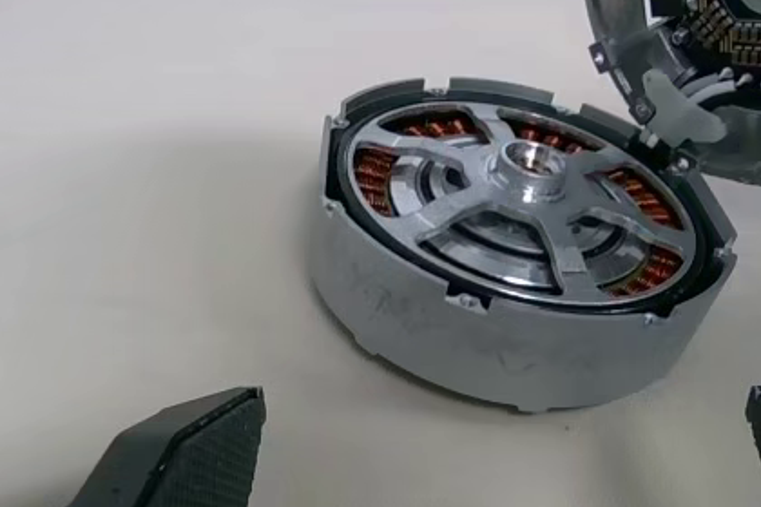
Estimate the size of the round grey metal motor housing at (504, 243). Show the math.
True span: about 8.6 cm
Opposite edges: (323, 181), (705, 313)
Span in pixels = sqrt((705 - 323)^2 + (313 - 181)^2) = 404 px
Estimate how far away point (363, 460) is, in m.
0.131
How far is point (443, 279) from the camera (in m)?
0.134
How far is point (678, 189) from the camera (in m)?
0.173
